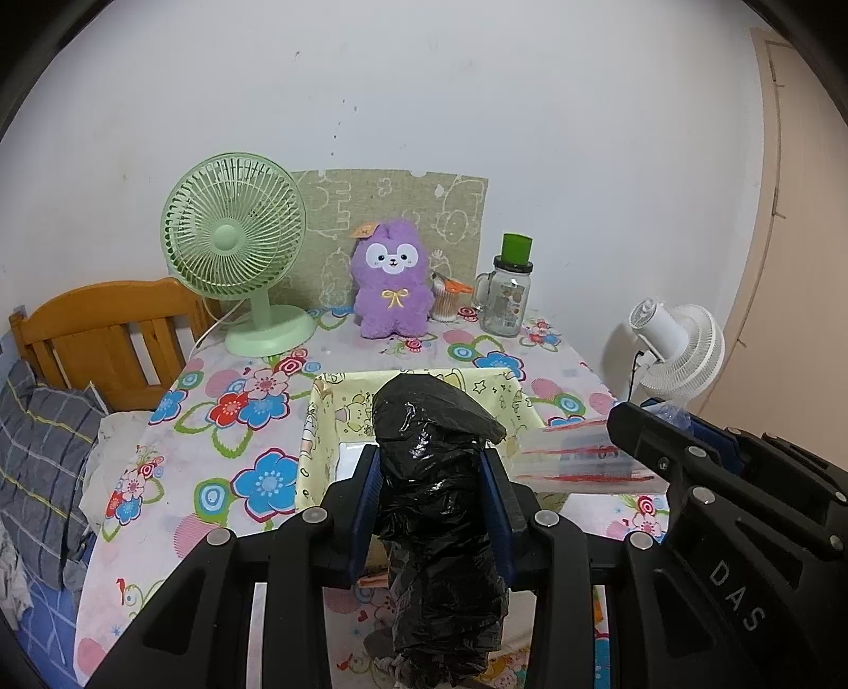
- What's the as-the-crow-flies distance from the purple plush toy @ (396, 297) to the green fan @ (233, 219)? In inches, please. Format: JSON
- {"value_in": 11.4}
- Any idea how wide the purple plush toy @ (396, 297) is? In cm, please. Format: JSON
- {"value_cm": 12.2}
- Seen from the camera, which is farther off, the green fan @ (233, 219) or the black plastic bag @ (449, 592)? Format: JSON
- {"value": "green fan"}
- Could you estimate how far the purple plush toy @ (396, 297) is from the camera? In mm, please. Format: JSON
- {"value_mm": 531}
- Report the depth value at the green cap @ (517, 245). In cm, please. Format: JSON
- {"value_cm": 51.2}
